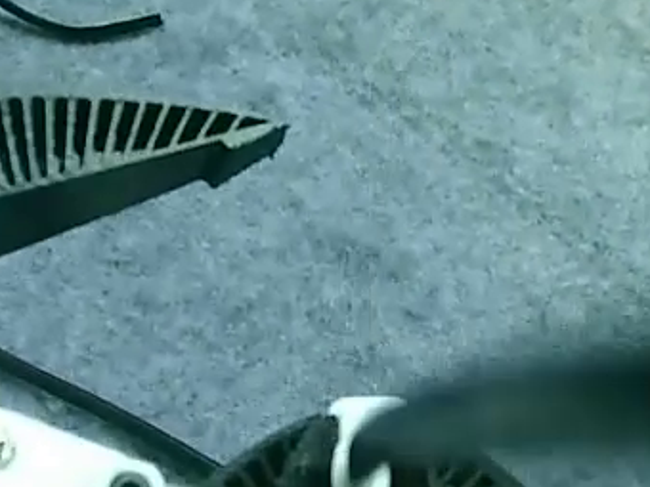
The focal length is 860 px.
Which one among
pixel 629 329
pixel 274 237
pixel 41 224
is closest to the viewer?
pixel 41 224

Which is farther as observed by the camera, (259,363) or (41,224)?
(259,363)

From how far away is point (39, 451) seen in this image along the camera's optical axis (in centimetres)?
11.7

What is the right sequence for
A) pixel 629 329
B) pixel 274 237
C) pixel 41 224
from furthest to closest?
pixel 274 237 → pixel 629 329 → pixel 41 224

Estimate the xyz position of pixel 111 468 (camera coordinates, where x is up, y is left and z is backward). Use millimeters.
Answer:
(-31, 29, -120)

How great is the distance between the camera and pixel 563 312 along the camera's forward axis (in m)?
0.249

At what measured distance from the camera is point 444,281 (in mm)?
258

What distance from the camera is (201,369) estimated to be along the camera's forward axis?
26.1 cm

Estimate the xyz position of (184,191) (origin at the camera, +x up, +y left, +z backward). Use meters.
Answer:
(0.016, 0.045, -0.286)

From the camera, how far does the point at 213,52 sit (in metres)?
0.308

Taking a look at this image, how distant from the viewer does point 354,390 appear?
0.250 metres

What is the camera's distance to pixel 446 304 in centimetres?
25.5

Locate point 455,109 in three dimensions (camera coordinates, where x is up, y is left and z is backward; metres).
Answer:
(0.044, -0.043, -0.283)

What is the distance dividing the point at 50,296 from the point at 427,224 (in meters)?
0.119

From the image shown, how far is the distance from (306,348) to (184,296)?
0.042 metres

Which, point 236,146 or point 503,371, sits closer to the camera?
point 236,146

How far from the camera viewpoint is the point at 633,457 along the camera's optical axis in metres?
0.228

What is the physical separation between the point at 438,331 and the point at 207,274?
0.075 meters

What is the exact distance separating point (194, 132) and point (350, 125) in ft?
0.435

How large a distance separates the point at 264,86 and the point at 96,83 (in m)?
0.059

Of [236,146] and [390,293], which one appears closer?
[236,146]

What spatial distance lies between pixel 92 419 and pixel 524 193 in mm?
147

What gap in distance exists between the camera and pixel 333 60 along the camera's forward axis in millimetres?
298
